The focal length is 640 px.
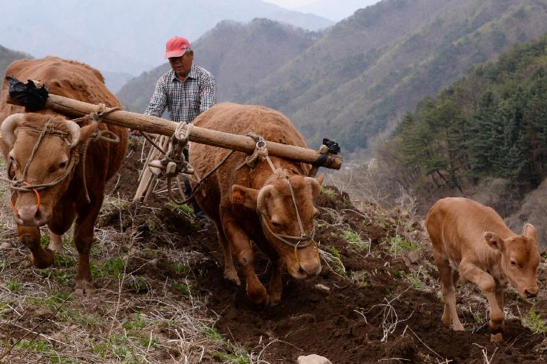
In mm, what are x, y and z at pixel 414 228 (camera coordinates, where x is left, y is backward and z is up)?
(-2648, -11954, -872)

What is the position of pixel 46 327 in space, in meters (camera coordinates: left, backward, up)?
(1.80, -5.08, -1.16)

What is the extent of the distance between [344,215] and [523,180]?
1552 inches

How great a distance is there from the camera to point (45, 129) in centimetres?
532

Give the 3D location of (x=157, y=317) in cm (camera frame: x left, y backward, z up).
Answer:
(108, -591, -125)

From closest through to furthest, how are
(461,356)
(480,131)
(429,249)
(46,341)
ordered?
1. (46,341)
2. (461,356)
3. (429,249)
4. (480,131)

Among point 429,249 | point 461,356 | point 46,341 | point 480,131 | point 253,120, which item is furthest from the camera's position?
point 480,131

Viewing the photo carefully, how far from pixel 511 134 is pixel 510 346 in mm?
43399

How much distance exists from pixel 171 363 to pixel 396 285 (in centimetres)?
372

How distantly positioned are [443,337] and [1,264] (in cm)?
451

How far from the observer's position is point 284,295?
6.95 metres

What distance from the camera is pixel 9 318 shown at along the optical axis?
5.13 m

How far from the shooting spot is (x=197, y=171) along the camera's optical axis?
7.27 meters

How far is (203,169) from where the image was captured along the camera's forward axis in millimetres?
7143

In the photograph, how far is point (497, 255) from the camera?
20.6 ft

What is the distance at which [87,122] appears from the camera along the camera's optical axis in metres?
5.99

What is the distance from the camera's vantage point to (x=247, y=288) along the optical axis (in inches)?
251

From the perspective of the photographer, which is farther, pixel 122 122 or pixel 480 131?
pixel 480 131

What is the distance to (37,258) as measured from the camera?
19.0 feet

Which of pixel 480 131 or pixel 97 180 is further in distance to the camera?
pixel 480 131

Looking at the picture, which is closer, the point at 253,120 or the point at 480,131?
the point at 253,120

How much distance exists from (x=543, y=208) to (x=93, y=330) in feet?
121

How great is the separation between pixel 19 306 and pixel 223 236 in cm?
271
